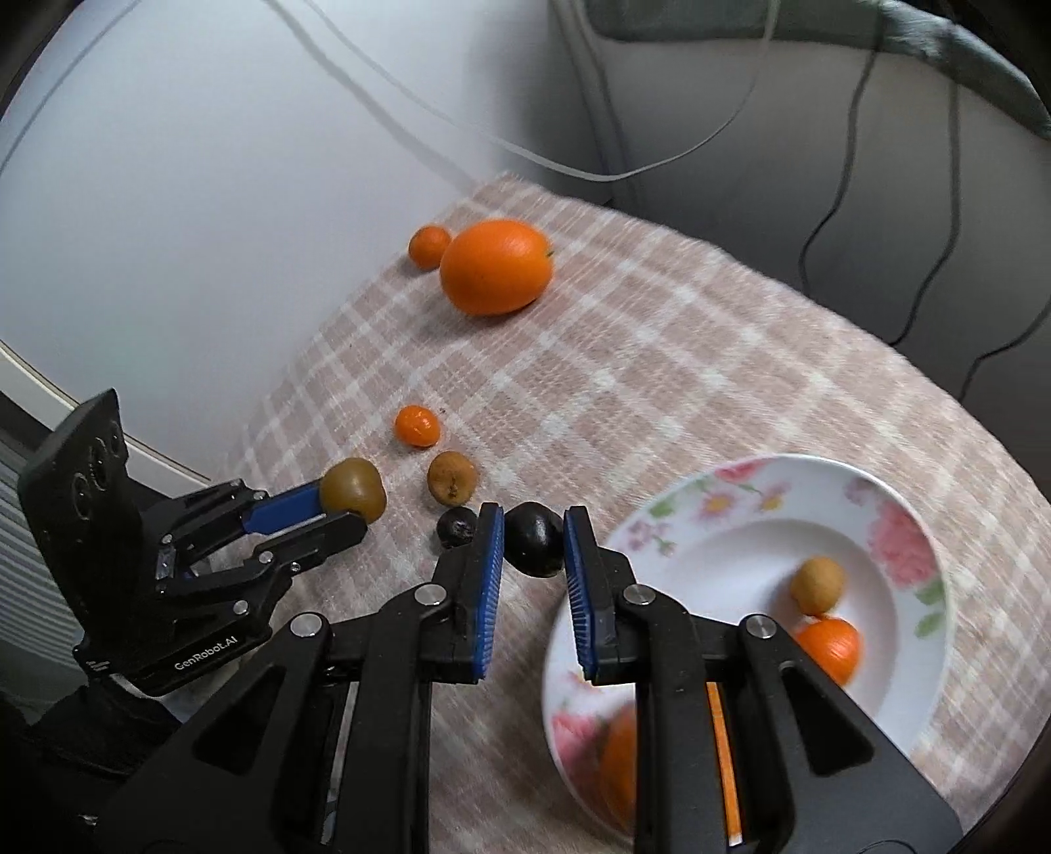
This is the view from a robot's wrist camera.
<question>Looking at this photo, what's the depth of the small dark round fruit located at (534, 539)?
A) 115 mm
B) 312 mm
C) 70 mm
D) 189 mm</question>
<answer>A</answer>
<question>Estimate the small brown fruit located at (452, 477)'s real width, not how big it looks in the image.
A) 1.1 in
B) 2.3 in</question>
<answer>A</answer>
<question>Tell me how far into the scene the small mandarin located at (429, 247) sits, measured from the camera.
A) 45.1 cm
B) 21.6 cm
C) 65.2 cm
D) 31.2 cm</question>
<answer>D</answer>
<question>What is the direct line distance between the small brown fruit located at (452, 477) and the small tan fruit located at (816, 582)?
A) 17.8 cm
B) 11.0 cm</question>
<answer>A</answer>
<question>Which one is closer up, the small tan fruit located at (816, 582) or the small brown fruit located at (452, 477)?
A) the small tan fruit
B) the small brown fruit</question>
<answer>A</answer>
